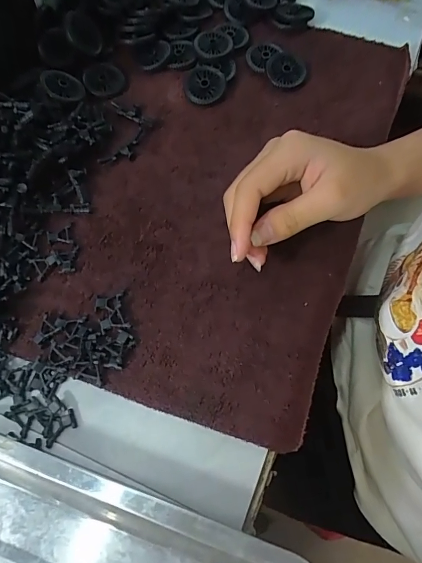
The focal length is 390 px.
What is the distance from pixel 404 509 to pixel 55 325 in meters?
0.333

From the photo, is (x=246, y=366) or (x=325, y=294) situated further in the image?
(x=325, y=294)

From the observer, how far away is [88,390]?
24.7 cm

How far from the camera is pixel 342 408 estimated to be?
0.383 meters

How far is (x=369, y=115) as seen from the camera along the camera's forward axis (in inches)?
13.30

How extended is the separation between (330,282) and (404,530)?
0.814 feet

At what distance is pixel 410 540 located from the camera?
0.350m

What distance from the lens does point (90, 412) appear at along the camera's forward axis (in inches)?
9.60

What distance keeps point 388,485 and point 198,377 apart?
0.223 metres

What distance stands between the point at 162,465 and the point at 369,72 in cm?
36.9

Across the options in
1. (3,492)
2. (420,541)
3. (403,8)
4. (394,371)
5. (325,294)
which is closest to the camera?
(3,492)

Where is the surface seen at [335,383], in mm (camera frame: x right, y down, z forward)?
(127, 105, 395)

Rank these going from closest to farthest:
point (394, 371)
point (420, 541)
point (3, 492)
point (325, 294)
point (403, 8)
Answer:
point (3, 492) < point (325, 294) < point (394, 371) < point (420, 541) < point (403, 8)

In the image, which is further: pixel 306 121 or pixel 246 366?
pixel 306 121

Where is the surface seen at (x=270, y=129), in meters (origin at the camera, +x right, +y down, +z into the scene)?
(0.052, -0.132, 0.334)

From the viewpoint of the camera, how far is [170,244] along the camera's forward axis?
290 millimetres

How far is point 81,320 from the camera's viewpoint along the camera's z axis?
0.265 metres

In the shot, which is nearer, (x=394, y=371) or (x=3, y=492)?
(x=3, y=492)

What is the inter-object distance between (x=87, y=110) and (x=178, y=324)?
0.206 metres

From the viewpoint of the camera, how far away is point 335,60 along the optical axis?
36.3cm

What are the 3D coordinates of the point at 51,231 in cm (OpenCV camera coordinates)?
(-12.1, -3.7, 29.1)

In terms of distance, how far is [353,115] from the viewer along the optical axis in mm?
334

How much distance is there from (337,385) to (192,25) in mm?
386
